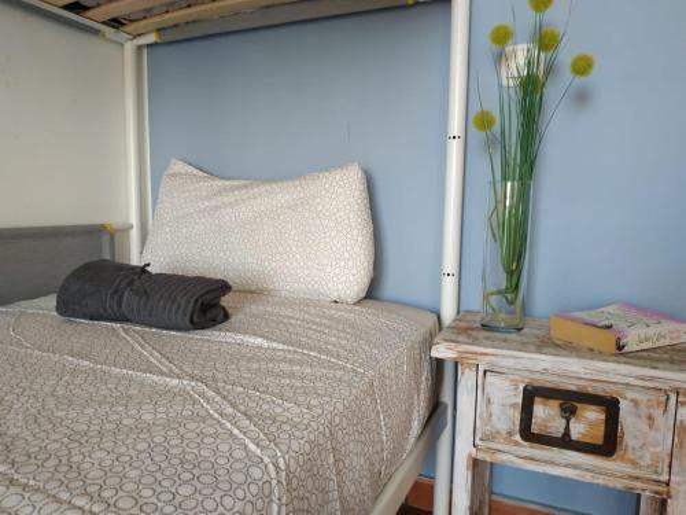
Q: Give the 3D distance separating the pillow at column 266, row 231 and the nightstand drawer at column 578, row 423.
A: Around 0.85m.
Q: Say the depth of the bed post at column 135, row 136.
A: Around 1.86m.
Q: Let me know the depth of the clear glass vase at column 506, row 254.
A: Around 1.21m.
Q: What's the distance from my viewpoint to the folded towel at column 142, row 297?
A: Around 1.17m.
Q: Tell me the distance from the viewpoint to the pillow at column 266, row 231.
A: Around 1.49m.
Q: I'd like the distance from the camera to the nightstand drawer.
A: Around 1.06m.
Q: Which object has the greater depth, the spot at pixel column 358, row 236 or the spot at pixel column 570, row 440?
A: The spot at pixel column 358, row 236.
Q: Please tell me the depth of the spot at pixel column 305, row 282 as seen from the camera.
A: Around 1.44m.
